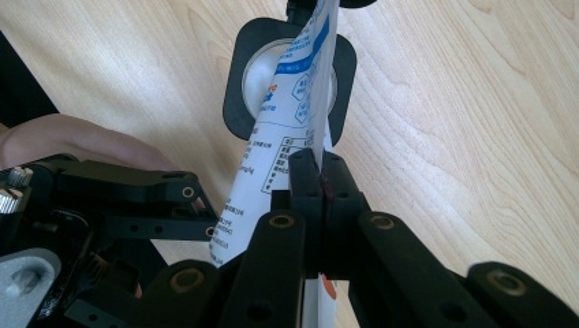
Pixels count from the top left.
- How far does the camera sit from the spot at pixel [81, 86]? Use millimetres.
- About 249 mm
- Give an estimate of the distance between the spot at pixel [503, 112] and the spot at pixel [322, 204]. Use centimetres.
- About 27.0 cm
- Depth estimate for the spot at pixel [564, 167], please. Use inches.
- About 10.9 in
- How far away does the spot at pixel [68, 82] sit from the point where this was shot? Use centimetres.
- About 24.9 cm
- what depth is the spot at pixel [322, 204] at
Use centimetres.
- About 8.2 cm
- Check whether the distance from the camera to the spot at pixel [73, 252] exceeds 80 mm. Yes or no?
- Yes
